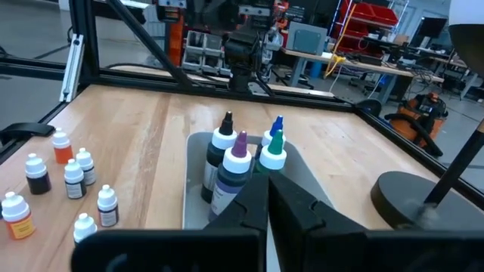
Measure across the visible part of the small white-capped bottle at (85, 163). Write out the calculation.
Actual size ≈ 4.6 cm
Edge pixels: (80, 148), (93, 183)
Size in pixels = √((93 − 80)² + (183 − 148)²) = 37 px
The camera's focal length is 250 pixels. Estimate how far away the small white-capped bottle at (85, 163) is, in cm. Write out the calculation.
Distance from the camera = focal length × actual size / size in pixels = 250 × 4.6 / 37 = 31.1 cm
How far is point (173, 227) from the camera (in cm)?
26.9
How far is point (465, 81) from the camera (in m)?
4.505
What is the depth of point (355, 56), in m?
2.511
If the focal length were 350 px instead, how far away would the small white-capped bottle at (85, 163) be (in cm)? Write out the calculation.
Distance from the camera = focal length × actual size / size in pixels = 350 × 4.6 / 37 = 43.5 cm
